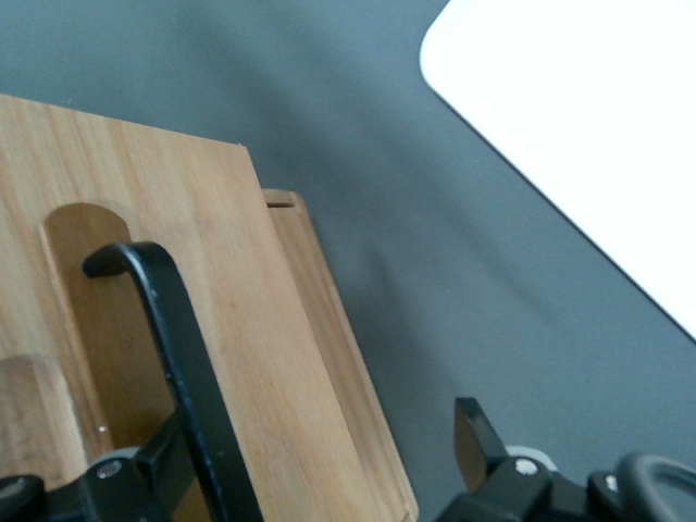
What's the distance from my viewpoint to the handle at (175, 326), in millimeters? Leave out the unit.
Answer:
122
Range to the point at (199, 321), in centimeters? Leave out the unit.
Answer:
18.0
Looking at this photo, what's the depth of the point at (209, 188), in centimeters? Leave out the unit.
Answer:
21.2
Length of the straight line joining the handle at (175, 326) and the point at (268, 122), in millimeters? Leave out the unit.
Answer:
364
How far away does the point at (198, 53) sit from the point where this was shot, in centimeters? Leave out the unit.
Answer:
48.1
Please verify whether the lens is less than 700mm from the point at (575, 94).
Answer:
Yes
